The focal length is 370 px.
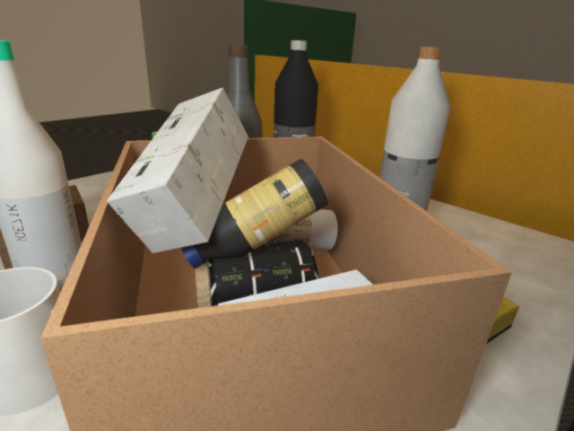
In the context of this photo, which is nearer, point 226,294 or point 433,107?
point 226,294

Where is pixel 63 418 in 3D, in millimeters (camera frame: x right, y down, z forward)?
(-200, 182, 335)

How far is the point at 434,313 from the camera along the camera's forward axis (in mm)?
266

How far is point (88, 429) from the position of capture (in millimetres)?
228

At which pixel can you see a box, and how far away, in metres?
[183, 174], 0.336 metres

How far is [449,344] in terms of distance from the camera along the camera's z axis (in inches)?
11.27

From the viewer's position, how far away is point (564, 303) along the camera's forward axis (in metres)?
0.52

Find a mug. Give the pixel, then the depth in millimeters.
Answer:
[23, 339], 315 millimeters

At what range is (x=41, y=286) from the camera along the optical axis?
1.224ft

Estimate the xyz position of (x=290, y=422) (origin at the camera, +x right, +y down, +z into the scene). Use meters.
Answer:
(0.002, 0.153, 0.276)

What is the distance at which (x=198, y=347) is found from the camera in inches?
8.78

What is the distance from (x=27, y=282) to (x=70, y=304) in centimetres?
19.9

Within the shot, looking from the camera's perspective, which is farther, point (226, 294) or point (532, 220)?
point (532, 220)

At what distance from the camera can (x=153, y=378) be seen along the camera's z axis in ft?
0.74

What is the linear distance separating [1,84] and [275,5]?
1699mm

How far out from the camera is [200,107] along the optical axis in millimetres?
425

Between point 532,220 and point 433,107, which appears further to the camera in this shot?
point 532,220

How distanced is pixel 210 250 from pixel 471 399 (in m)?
0.30

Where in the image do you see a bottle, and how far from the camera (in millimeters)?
(261, 214), 376 millimeters

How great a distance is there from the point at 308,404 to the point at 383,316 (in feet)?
0.29
